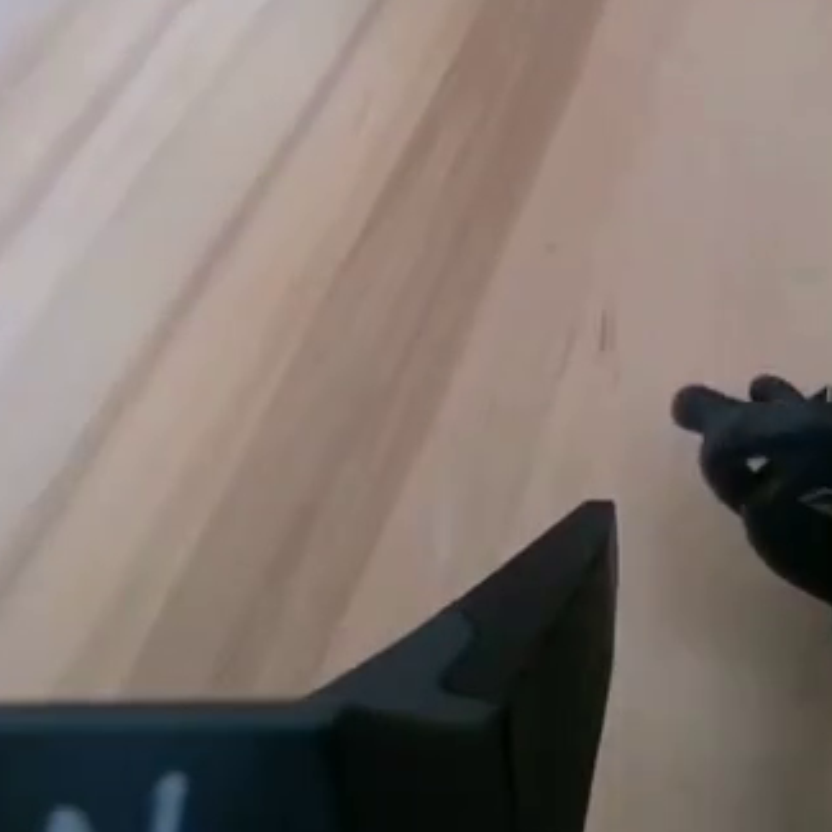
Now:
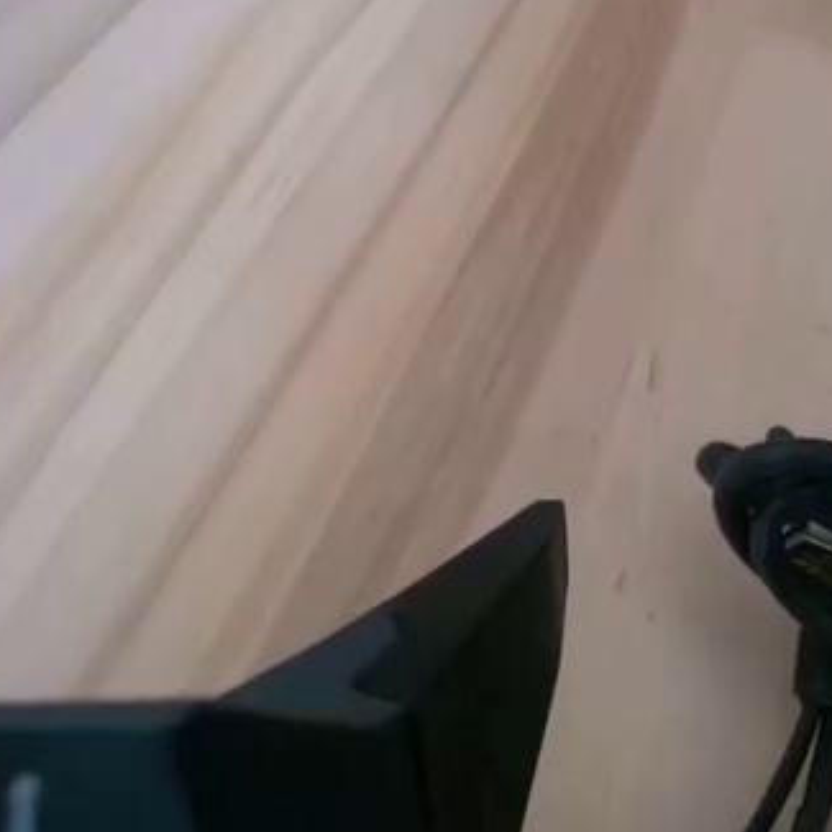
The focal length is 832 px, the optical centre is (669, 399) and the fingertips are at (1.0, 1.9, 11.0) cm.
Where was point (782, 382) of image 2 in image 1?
[759, 331]
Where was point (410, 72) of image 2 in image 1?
[304, 6]
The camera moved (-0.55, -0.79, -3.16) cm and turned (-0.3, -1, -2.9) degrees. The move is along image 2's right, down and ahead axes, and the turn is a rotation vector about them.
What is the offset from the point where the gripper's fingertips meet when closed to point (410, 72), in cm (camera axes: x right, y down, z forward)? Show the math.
Same point in image 1: (304, 6)
Lens distortion: small
Without the rotation = (304, 6) rotated by (0.3, 1, 2.9) degrees = (341, -14)
Shift in y = -14 - 72 = -86 px
Pixels from centre = -14 - 399 = -413 px
Depth = (focal length × move down - pixels from centre × move ahead) / shift = (832 × (-0.79) - (-413) × (-3.16)) / (-86) = (-657.28 - 1305.08) / (-86) = -1962.36 / (-86) = 22.8 cm
Right of the camera = (x - centre x) × depth / focal length = (410 - 669) × 22.8 / 832 = -7.1 cm
Down from the camera = (y - centre y) × depth / focal length = (72 - 399) × 22.8 / 832 = -9.0 cm
Offset = (right, down, depth) - fingertips = (-7.1, -9.0, 22.8) - (1.0, 1.9, 11.0) = (-8.1, -10.9, 11.8) cm
Between the fingers? no
